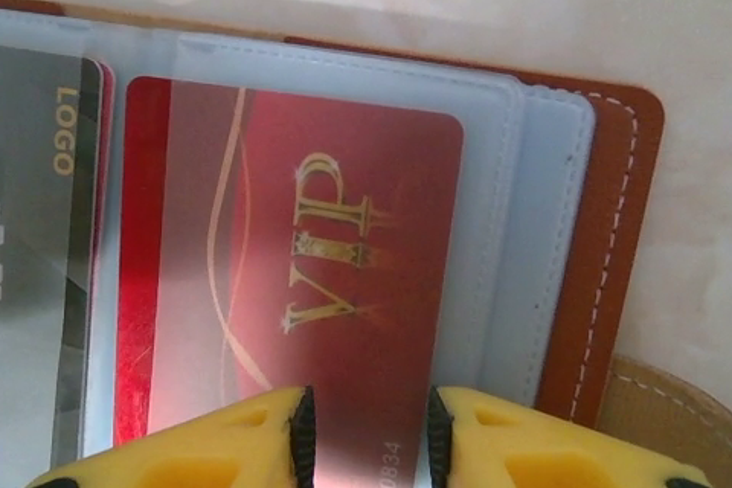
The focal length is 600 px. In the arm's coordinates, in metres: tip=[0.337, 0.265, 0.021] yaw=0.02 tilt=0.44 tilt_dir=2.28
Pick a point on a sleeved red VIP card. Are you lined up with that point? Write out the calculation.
Sleeved red VIP card: pixel (284, 244)
Where the gripper would land: (375, 413)
Offset right in the picture: about -0.013 m
Offset up in the picture: about 0.026 m
Picture right, in the arm's axes = (cos(yaw), sin(yaw)) = (cos(0.02), sin(0.02)) = (1.000, 0.020)
Picture up, in the arm's axes = (-sin(yaw), cos(yaw)) = (-0.020, 1.000)
Move = offset right * picture right + offset up * picture up = -0.013 * (1.000, 0.020) + 0.026 * (-0.020, 1.000) = (-0.014, 0.026) m
Goal = tip + move = (0.337, 0.265) + (-0.014, 0.026) = (0.323, 0.291) m
Distance to move = sqrt((-0.014)^2 + 0.026^2) = 0.030 m
Lined up (within 0.02 m)? 0.030 >= 0.02, so no
